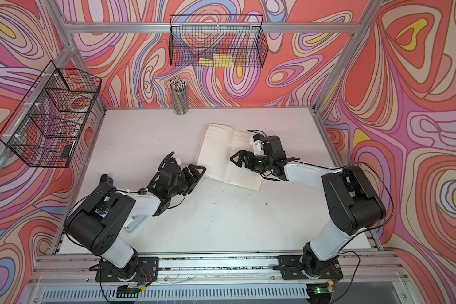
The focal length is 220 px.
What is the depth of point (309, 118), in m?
1.207
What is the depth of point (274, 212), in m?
0.875
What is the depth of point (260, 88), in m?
1.187
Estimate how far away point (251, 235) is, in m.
0.821
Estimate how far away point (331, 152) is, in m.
1.073
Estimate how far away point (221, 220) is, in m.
0.855
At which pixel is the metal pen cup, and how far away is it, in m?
(179, 89), 1.077 m
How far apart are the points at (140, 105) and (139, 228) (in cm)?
65.9
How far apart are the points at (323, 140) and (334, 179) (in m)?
0.690
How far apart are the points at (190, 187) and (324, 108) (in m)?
0.868
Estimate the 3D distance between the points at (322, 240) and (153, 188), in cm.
51.4
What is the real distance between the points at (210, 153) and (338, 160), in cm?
62.5
